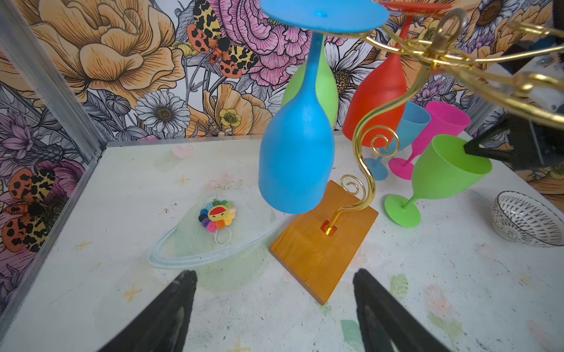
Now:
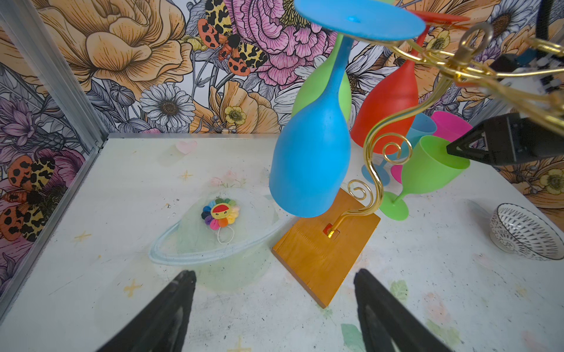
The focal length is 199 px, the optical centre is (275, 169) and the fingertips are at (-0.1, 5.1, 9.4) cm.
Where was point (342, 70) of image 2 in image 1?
[315, 66]
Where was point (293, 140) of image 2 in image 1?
[276, 138]
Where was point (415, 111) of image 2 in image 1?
[400, 102]
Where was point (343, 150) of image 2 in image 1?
[325, 145]
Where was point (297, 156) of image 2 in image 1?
[280, 153]
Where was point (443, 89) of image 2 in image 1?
[423, 78]
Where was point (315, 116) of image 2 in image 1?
[295, 113]
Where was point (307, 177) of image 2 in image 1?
[291, 174]
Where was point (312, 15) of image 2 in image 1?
[276, 12]
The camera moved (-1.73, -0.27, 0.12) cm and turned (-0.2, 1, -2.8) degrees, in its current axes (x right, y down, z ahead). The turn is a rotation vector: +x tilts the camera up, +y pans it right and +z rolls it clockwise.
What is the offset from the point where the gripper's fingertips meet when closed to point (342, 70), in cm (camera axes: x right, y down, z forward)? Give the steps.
In image 1: (315, 66)
Lens distortion: small
Without the rotation = (315, 66) rotated by (0.2, -1, 2.8) degrees = (316, 67)
Shift in x = 316 - 342 = -26 px
Pixels from centre = 316 - 275 = 41 px
Depth = (focal length * move right - pixels from centre * move ahead) / shift = (199 * (-1.73) - 41 * 0.12) / (-26) = (-344.27 - 4.92) / (-26) = -349.19 / (-26) = 13.4 cm
Right of the camera ~ 4.5 cm
Down from the camera ~ -6.2 cm
From the fingertips = (right, down, depth) - fingertips = (4.5, -6.2, 13.4) - (-0.1, 5.1, 9.4) = (4.6, -11.3, 4.0) cm
Would the fingertips close on that exact spot? no
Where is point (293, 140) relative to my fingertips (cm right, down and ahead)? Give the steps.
In image 1: (276, 138)
Lens distortion: small
Without the rotation = (276, 138) rotated by (0.2, -1, 2.8) degrees = (274, 137)
Shift in x = 274 - 293 = -19 px
Pixels from centre = 274 - 275 = -1 px
Depth = (focal length * move right - pixels from centre * move ahead) / shift = (199 * (-1.73) - (-1) * 0.12) / (-19) = (-344.27 - (-0.12)) / (-19) = -344.15 / (-19) = 18.1 cm
Right of the camera ~ 1.7 cm
Down from the camera ~ -2.5 cm
From the fingertips = (right, down, depth) - fingertips = (1.7, -2.5, 18.1) - (-0.1, 5.1, 9.4) = (1.8, -7.6, 8.7) cm
Would the fingertips close on that exact spot? no
